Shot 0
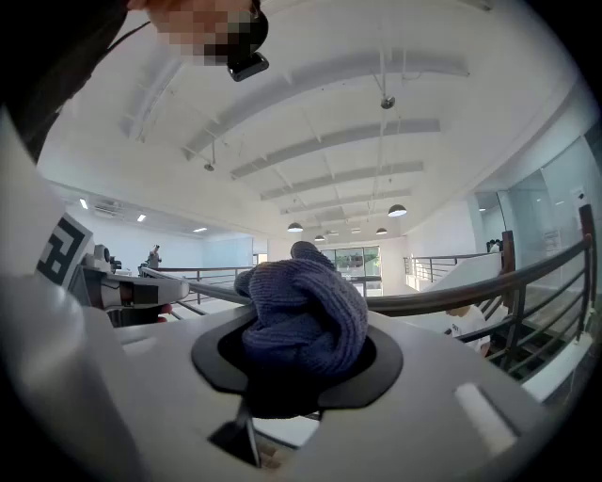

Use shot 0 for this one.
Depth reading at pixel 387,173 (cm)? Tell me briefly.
298 centimeters.
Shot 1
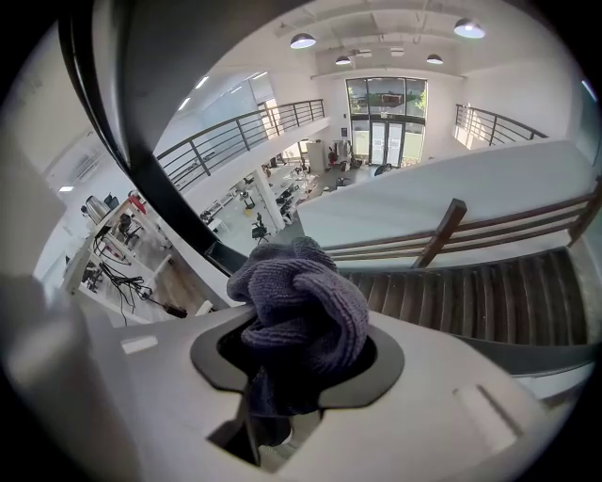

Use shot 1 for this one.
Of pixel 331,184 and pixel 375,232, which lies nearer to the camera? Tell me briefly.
Going with pixel 375,232.
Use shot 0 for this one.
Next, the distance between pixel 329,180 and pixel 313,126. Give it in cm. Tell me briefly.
They're about 162 centimeters apart.
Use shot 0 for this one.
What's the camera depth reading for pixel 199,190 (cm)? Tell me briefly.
Close to 265 centimeters.
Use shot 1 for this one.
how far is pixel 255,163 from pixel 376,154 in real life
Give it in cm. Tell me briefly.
520 centimeters
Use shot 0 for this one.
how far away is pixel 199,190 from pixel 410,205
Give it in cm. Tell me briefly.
I'd say 587 centimeters.
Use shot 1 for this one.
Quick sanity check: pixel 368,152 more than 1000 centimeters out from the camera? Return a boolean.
False
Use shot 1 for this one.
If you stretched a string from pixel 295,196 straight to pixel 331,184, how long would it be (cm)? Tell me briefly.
Somewhere around 176 centimeters.
